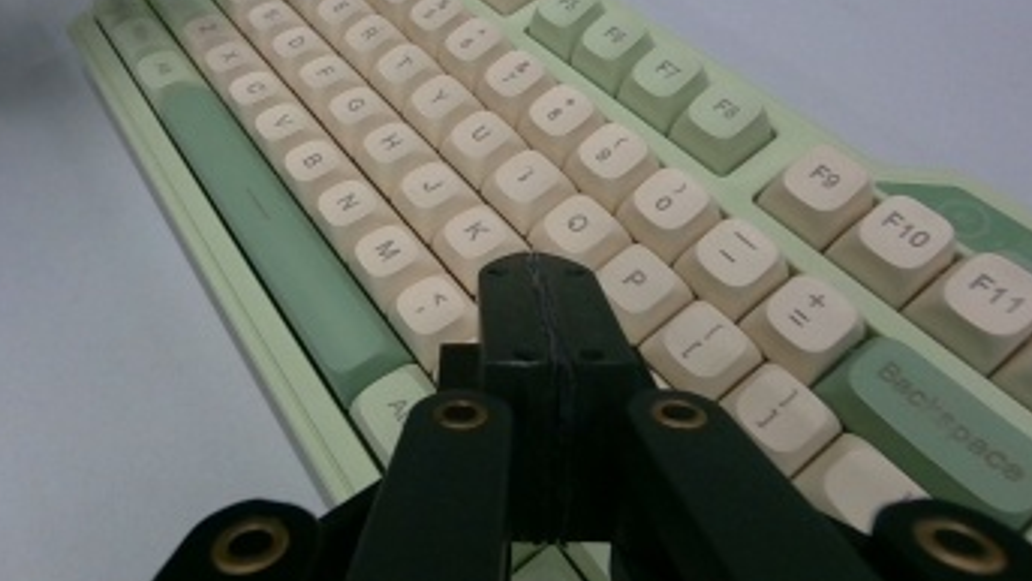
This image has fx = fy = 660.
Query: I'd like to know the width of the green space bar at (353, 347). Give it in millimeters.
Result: approximately 17 mm
